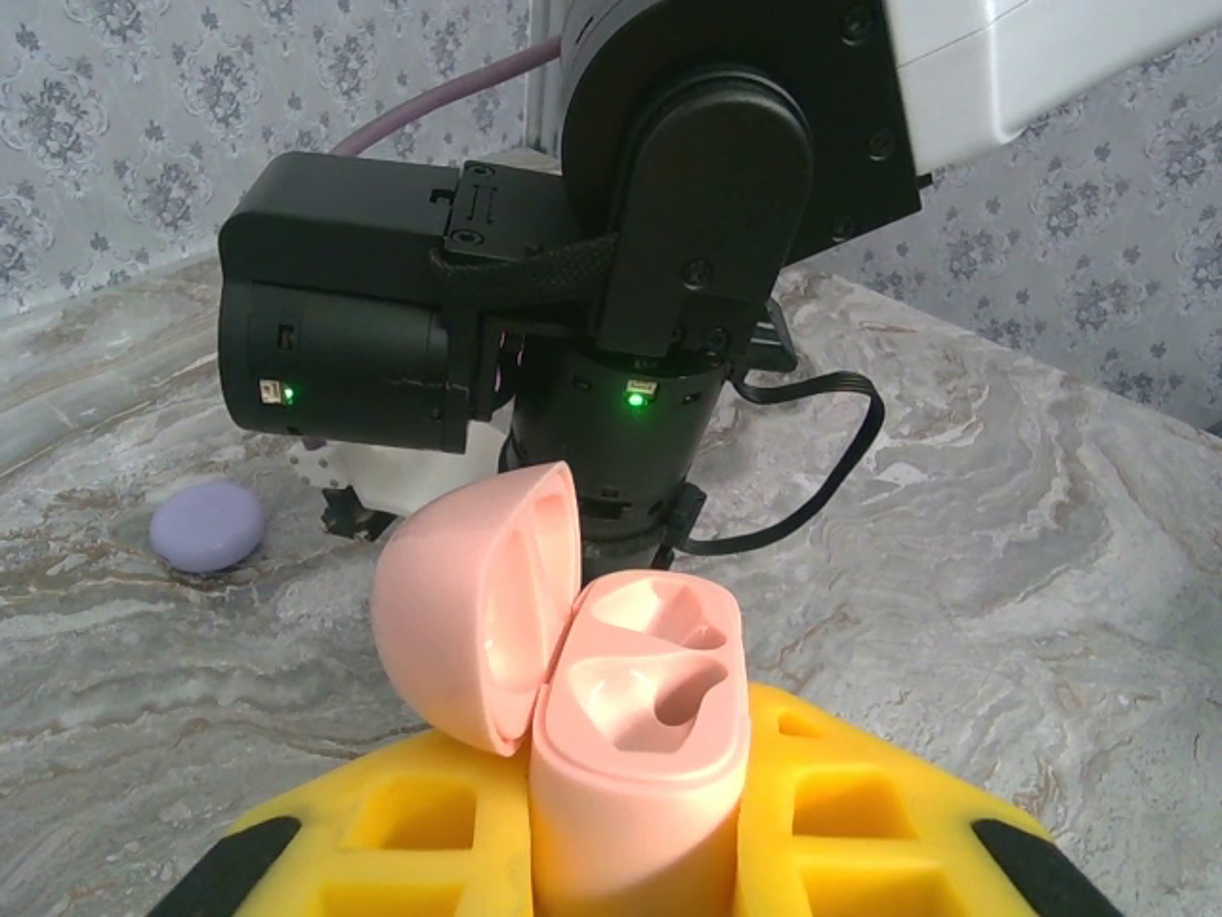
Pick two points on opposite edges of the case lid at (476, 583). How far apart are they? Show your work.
Actual size ≈ 2.5 cm
Opposite edges: (427, 718), (518, 471)
Size in the image = √((518 - 427)² + (718 - 471)²) = 263 px
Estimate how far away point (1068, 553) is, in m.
0.437
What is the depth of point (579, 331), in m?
0.169
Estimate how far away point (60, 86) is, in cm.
45.7
